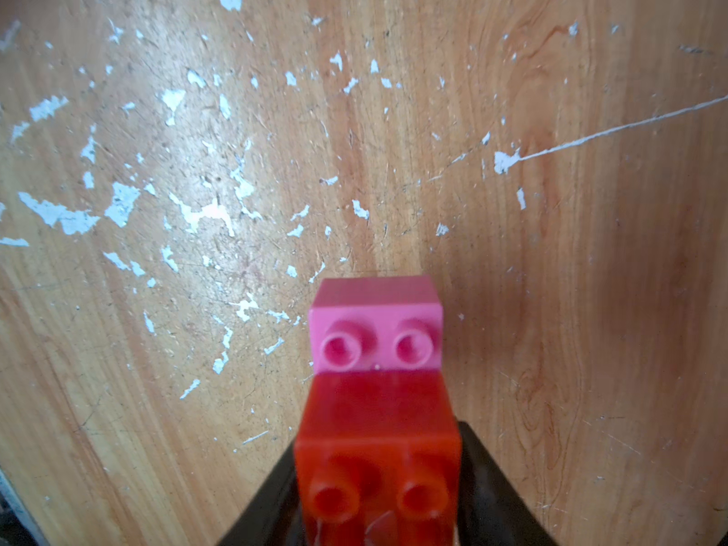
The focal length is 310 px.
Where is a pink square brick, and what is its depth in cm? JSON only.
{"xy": [373, 317], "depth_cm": 7.2}
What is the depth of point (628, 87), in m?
0.144
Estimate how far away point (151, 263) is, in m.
0.168
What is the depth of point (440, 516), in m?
0.063
